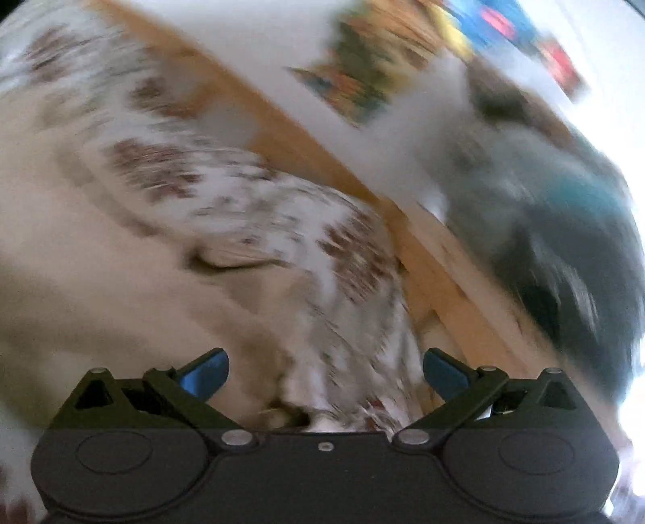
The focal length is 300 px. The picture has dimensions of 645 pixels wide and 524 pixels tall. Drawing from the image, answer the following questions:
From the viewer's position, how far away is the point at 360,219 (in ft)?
1.849

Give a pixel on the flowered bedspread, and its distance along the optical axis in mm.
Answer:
[282,218], 473 mm

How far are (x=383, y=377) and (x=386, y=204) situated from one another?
0.459 metres

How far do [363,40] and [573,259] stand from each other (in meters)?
0.660

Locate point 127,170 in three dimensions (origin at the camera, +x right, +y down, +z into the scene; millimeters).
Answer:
(-275, -150, 332)

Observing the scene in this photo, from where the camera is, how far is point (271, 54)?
0.558 meters

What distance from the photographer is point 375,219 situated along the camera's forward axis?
596 millimetres

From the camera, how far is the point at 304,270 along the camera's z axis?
43.2 cm

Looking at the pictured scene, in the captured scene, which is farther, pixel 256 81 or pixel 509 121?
pixel 256 81

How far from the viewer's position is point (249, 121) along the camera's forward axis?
0.588 meters

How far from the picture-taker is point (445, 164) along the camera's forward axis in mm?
601

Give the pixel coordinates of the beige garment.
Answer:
(101, 290)

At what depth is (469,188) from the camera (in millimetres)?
463

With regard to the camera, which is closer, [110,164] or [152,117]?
[110,164]

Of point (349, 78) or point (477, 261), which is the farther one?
point (349, 78)

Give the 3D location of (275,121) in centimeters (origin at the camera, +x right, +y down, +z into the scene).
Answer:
(-11.1, -34.5, 59.4)

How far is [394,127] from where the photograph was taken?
2.249 ft

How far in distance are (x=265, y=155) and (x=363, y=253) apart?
1.059ft

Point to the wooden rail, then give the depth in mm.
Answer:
(444,282), 483 mm

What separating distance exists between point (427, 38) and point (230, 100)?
20.59 inches
